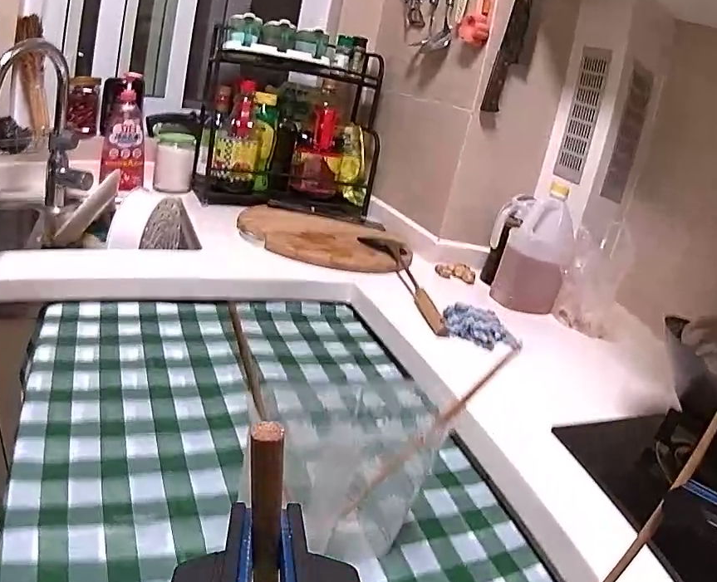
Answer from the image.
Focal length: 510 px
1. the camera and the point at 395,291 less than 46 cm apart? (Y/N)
N
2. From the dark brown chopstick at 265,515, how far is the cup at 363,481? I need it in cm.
around 26.6 cm
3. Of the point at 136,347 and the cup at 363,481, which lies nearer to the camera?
the cup at 363,481
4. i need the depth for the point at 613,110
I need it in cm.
around 88.2 cm
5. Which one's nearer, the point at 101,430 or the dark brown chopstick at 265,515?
the dark brown chopstick at 265,515
